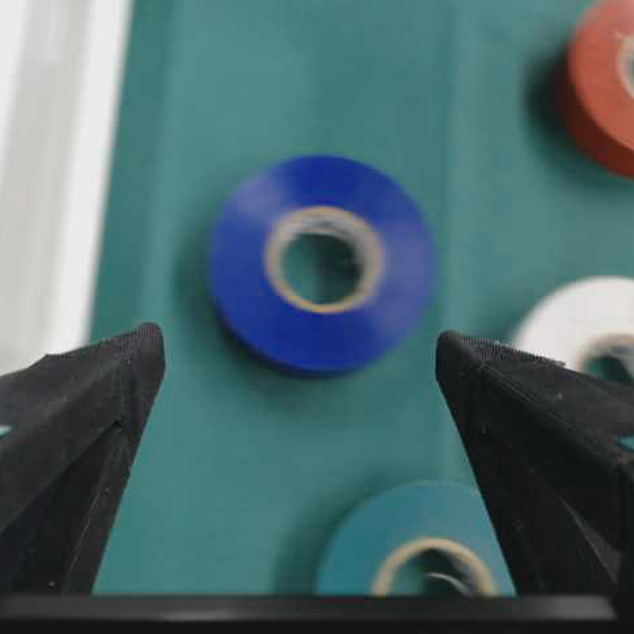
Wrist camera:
Teleop here, how wide is the blue roll @ 337,197 so I can set the jaws?

Roughly 7.4 cm.

Distance of the blue roll @ 337,197 from the lens?

Estimated at 28.1 cm.

